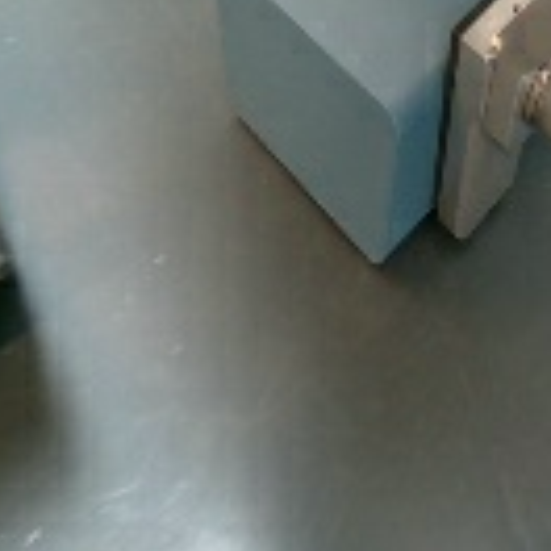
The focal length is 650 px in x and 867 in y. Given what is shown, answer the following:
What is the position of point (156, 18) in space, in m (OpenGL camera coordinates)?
(-0.030, 0.049, -0.166)

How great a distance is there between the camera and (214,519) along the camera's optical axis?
11.2 cm

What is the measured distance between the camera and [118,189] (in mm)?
143

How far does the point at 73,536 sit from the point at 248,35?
0.08 meters

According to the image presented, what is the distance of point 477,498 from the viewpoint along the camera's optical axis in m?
0.11

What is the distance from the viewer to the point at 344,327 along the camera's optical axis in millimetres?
126

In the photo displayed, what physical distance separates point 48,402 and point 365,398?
2.24 inches

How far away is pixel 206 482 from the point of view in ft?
0.38

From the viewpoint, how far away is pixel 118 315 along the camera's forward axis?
0.13 m

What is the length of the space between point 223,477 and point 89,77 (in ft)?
0.27

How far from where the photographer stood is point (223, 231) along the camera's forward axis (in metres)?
0.14

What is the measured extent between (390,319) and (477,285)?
19 millimetres

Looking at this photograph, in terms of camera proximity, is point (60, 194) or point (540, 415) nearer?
point (540, 415)

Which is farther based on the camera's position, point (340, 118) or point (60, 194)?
point (60, 194)

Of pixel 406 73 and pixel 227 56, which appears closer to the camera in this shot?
pixel 406 73

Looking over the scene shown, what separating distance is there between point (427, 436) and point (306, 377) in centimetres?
2.3

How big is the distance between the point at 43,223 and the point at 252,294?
0.149ft

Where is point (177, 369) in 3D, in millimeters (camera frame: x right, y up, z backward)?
(-18, -13, -124)

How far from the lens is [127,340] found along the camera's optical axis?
12.7cm

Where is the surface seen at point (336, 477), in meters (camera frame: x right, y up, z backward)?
(0.011, -0.026, -0.114)

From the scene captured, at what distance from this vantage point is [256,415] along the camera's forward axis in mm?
119
